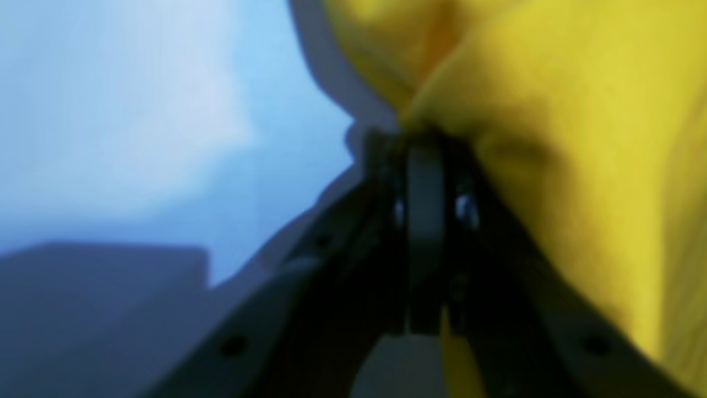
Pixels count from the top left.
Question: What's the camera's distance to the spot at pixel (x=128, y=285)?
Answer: 0.100 m.

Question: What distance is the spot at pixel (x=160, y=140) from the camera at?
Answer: 0.098 m.

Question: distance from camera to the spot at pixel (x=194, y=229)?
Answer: 0.102 m.

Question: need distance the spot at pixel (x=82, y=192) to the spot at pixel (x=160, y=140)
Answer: 0.017 m.

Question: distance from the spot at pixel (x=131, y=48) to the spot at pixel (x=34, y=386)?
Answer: 0.068 m.

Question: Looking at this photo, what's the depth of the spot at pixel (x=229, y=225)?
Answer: 0.104 m.

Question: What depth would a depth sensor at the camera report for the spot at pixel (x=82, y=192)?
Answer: 0.096 m.

